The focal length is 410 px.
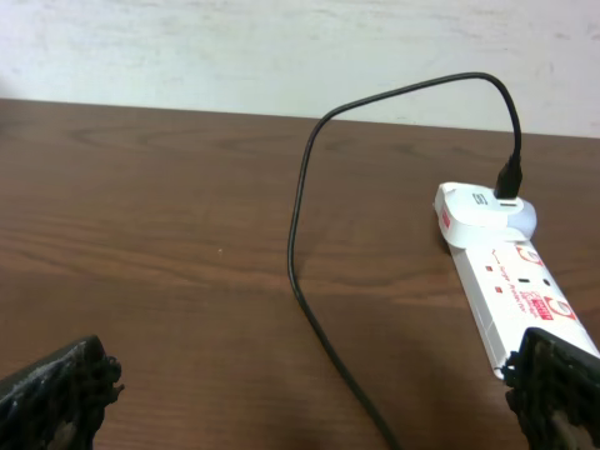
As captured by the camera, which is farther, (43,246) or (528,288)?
(43,246)

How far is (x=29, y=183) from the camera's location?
42.1cm

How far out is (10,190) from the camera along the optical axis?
409mm

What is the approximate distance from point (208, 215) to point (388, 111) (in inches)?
12.84

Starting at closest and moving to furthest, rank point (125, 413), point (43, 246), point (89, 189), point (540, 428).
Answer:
point (540, 428) → point (125, 413) → point (43, 246) → point (89, 189)

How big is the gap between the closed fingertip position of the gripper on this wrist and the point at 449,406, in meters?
0.182

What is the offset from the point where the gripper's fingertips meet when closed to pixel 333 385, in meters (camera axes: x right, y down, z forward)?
(0.019, 0.063, 0.151)

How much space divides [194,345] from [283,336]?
0.058 metres

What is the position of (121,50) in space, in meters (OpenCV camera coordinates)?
(-0.242, -0.237, 0.548)

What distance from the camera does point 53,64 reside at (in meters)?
0.565

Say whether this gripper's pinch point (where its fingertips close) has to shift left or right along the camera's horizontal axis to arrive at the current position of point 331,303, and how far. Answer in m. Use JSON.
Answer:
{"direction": "right", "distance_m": 0.023}

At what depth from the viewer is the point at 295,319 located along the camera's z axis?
0.941 ft

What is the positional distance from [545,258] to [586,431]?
32.4cm

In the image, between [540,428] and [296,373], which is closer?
[540,428]

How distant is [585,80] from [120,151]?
602 mm

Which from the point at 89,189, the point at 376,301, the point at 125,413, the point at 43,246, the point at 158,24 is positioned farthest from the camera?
the point at 158,24

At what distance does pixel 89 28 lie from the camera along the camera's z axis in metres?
0.534

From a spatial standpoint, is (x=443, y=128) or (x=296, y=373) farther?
(x=443, y=128)

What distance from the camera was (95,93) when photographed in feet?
1.925

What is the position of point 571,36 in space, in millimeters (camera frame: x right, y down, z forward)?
(341, -236, 499)

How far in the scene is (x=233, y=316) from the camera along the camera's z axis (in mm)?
287

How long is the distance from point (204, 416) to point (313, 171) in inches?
11.43

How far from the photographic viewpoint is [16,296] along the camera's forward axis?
295mm

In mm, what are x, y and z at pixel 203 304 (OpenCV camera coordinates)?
(-70, 58, 295)

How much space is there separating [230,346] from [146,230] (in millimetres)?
152

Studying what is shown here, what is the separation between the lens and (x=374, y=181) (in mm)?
442

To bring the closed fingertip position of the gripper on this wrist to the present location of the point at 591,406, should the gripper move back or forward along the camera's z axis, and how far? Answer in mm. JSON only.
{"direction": "back", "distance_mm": 26}
